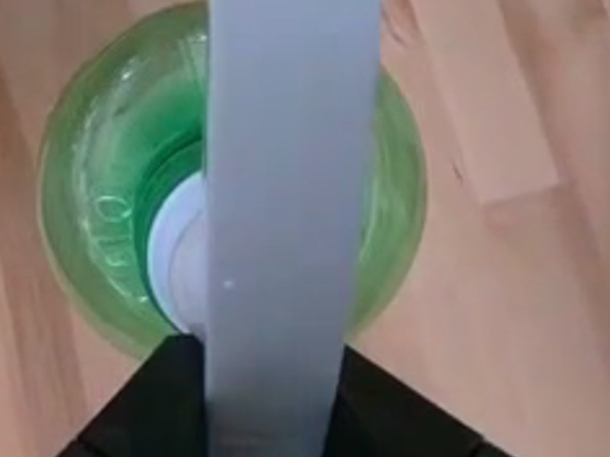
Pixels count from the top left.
- In this picture, how far from the camera is the point at (x=549, y=202) in m?
- Close to 0.420 metres.
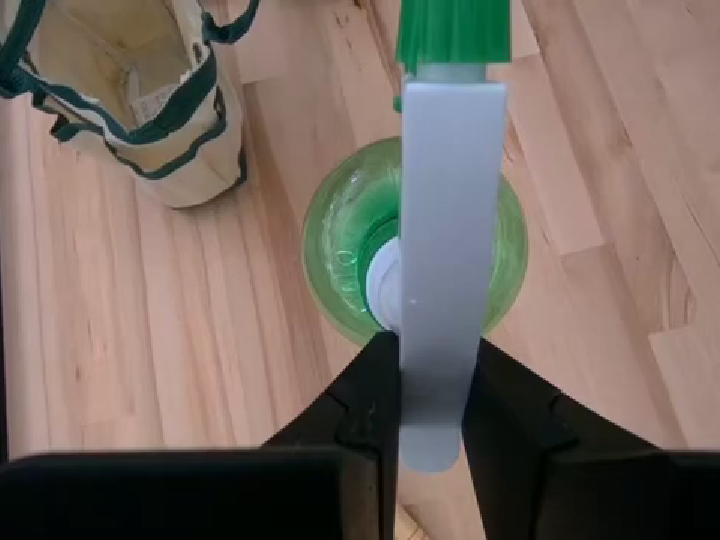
- In this picture, how far from the camera is the point at (x=570, y=195) in m?
- Close to 0.404 metres.
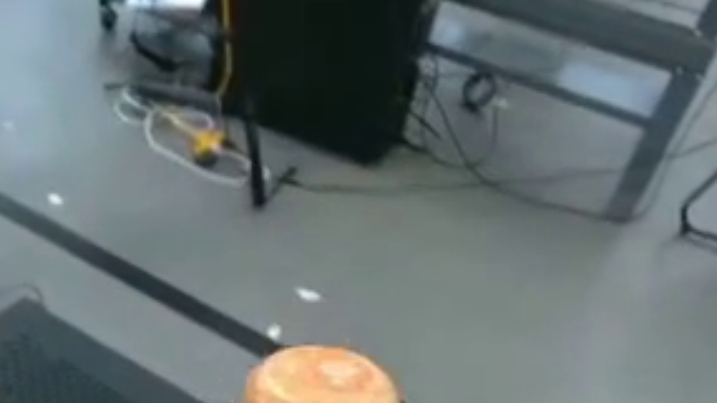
- In this picture, how far from the camera is the point at (x=557, y=346) in m?
- Close to 2.042 metres.
